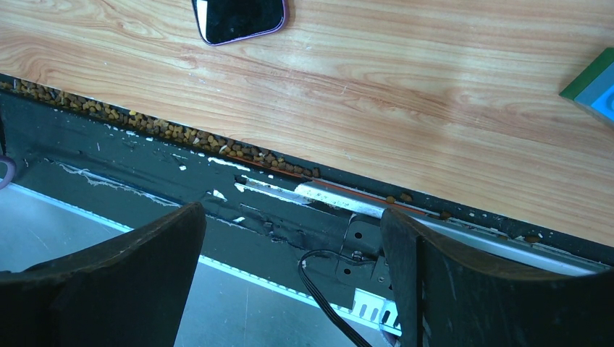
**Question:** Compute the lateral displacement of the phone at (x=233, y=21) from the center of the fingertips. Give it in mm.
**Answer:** 45mm left

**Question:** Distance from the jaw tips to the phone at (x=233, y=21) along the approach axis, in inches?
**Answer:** 5.6in

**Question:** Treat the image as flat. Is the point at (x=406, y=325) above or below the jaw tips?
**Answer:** below

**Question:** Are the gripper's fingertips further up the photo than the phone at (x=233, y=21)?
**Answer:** no

